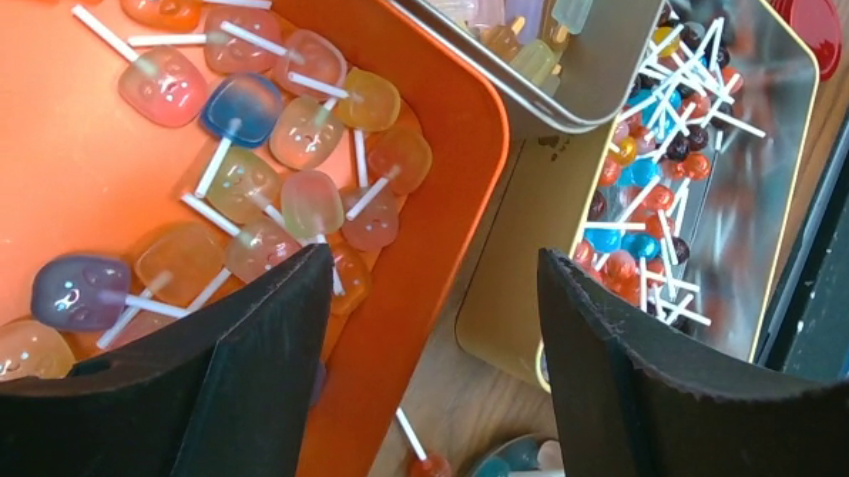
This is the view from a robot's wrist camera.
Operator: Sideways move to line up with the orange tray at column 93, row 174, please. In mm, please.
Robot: Left 98 millimeters.
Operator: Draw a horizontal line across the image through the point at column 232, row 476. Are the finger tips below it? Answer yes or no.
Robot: No.
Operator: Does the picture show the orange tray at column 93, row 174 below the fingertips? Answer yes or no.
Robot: No.
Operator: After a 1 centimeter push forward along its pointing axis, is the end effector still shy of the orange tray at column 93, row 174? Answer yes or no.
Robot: Yes.
